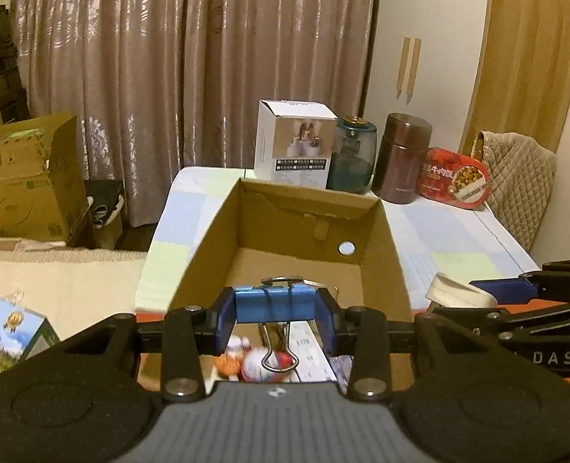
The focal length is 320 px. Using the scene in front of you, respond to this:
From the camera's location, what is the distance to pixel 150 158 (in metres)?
1.548

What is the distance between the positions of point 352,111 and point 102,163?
1.363 m

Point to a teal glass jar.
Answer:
(352,155)

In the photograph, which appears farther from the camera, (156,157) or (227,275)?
(156,157)

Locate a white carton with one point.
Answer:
[294,144]

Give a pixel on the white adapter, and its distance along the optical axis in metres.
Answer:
(457,290), 0.187 metres

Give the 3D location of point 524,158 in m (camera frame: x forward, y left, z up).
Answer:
(0.772, -0.749, 0.216)

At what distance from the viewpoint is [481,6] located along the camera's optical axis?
0.581m

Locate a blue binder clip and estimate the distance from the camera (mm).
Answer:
[275,304], 142 mm

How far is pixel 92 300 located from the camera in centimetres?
70.7

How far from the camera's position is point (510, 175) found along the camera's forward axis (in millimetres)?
786

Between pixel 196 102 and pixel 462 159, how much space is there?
1136 mm

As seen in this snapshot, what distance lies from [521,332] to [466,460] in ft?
0.369

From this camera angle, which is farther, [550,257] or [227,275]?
[550,257]

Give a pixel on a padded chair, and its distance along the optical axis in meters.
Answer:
[517, 185], 0.814 meters

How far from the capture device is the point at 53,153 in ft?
2.606

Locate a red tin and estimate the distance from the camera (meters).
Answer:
(455, 176), 0.714 meters

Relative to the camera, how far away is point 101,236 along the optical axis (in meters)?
1.344

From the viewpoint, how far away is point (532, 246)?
98.4 centimetres

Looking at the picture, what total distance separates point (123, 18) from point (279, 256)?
4.553 feet

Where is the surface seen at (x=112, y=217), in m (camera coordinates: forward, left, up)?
(1.388, 0.830, 0.062)

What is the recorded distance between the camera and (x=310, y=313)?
0.144m
